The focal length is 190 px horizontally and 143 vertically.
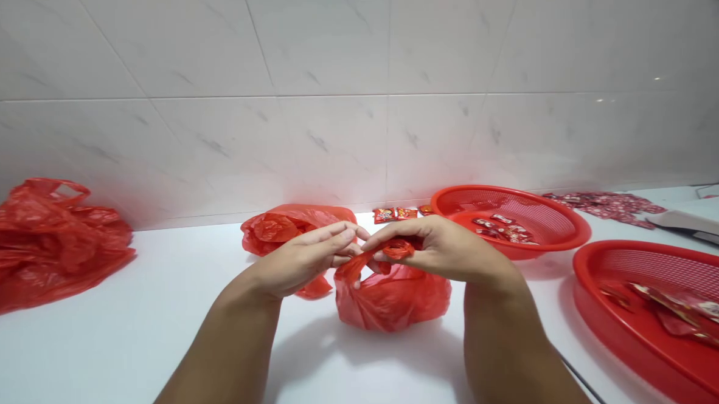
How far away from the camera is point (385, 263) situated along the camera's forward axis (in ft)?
0.697

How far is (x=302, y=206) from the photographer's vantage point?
53.1 cm

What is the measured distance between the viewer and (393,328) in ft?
0.897

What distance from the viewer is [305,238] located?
21.5 cm

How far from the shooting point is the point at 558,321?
1.173ft

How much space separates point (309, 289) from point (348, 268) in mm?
232

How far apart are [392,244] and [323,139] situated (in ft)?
1.386

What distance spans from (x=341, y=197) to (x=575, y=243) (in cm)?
59.5

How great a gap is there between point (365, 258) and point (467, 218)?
1.718 ft

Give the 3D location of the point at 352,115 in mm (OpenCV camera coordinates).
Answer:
(-17, -278, 460)

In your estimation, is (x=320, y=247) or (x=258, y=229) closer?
(x=320, y=247)

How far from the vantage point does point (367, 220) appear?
65.3 cm

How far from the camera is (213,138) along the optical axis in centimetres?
48.2

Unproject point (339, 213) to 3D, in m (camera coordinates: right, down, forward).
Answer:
(-0.054, 0.044, 0.537)

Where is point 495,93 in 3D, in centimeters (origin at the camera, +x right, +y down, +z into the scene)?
(34.1, -36.0, 44.9)

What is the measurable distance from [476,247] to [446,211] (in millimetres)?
522

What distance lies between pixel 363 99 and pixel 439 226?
0.440 m

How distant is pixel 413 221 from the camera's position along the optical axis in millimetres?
191

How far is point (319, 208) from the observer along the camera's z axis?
534 mm

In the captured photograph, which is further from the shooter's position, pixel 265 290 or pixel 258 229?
pixel 258 229
